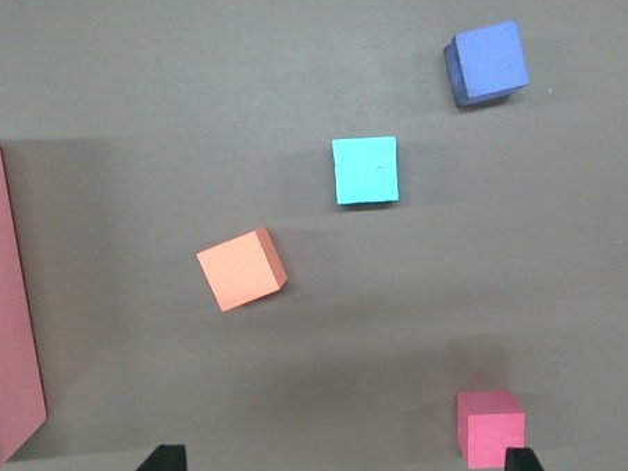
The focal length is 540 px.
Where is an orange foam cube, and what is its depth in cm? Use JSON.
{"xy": [243, 267], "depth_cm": 50.3}
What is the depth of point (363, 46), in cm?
53.9
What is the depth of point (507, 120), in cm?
55.7
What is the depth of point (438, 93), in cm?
55.0
